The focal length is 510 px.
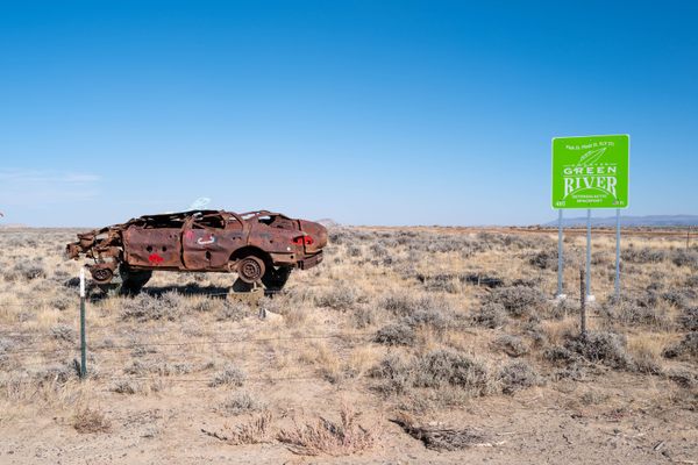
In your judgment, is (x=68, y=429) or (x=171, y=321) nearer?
(x=68, y=429)

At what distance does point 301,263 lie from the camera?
1092cm

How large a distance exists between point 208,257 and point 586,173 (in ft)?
30.1

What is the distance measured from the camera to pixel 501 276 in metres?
15.7

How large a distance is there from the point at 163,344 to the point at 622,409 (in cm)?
676

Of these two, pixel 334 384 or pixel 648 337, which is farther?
pixel 648 337

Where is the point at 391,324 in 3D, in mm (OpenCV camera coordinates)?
(757, 1648, 9031)

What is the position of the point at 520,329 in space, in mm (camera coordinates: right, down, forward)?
(3177, 1798, 9383)

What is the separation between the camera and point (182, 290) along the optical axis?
13.4 metres

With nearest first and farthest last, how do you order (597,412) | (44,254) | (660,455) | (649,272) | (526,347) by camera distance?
1. (660,455)
2. (597,412)
3. (526,347)
4. (649,272)
5. (44,254)

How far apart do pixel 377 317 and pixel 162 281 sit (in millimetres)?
7805

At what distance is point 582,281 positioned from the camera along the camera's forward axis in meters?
7.99

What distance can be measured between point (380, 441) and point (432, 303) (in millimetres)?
5950

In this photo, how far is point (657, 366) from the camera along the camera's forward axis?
699 cm

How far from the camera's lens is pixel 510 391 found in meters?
6.27

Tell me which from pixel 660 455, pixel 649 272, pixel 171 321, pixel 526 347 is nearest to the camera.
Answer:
pixel 660 455

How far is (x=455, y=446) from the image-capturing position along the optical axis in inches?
190

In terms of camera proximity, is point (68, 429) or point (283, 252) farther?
point (283, 252)

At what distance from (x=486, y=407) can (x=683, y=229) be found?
227 feet

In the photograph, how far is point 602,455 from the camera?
4.66 metres

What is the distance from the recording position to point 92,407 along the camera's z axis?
581 centimetres

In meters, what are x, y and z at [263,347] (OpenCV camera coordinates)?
(-1.41, 1.89, 8.35)

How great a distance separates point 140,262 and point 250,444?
7.18 metres
